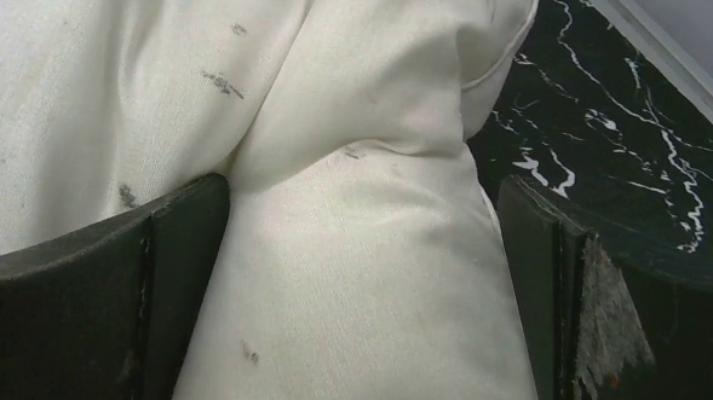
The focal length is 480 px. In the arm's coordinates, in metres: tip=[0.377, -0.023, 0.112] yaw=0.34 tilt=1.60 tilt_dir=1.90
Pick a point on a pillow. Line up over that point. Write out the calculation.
Pillow: at (364, 139)
Spot straight below the gripper: (362, 183)
Error right in the image ≈ 0.003 m
Error up in the image ≈ 0.001 m
Image right, in the arm's axes = (cos(yaw), sin(yaw)) = (cos(0.34), sin(0.34)) = (0.943, 0.333)
Image up, in the arm's axes = (-sin(yaw), cos(yaw)) = (-0.333, 0.943)
Move = error right · image right + error up · image up = 0.003 · (0.943, 0.333) + 0.001 · (-0.333, 0.943) = (0.002, 0.002) m
New position = tip + move = (0.377, -0.023) + (0.002, 0.002) = (0.379, -0.021) m
Distance to move = √(0.002² + 0.002²) = 0.003 m
Lined up to begin with (within 0.02 m)? 0.003 < 0.02, so yes
